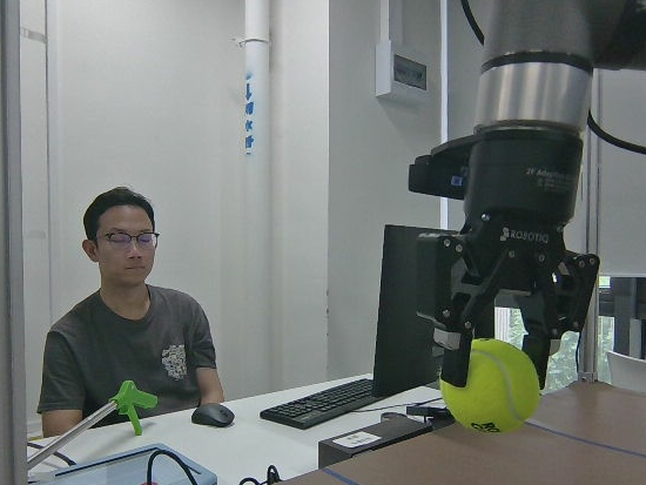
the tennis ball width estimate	2in
